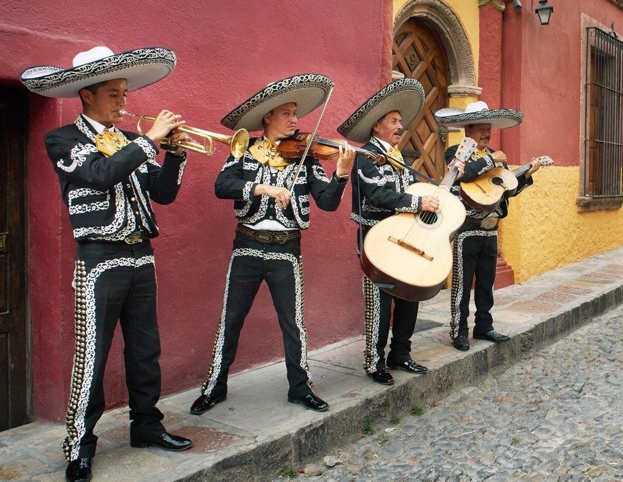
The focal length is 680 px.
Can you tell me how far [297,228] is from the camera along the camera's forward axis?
3.83 m

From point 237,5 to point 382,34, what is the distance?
5.61 ft

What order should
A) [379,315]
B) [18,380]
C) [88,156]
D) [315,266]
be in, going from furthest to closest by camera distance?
[315,266]
[379,315]
[18,380]
[88,156]

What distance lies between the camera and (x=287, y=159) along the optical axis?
12.5ft

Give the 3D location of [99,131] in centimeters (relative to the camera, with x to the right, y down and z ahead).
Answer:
(-96, -49, 307)

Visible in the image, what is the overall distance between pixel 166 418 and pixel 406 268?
1563mm

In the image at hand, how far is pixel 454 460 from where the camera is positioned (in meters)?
3.67

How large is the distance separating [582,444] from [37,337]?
3091 millimetres

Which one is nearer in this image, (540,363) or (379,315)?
(379,315)

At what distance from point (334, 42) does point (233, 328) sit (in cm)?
258

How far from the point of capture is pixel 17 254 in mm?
3660

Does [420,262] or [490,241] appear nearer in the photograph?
[420,262]

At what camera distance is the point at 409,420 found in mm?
4304

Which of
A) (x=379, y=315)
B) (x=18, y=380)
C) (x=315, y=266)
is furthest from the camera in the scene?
(x=315, y=266)

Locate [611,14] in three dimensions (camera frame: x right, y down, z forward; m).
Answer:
(4.68, -3.53, 10.58)

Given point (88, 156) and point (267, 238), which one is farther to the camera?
point (267, 238)

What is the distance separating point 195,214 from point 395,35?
339 centimetres

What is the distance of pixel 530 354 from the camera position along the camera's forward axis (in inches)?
229

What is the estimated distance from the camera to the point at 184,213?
166 inches

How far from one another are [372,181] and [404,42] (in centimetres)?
324

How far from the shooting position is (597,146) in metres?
10.4

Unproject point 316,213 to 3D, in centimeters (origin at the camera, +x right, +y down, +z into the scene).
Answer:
(4, -22, 523)

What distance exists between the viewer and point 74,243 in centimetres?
364
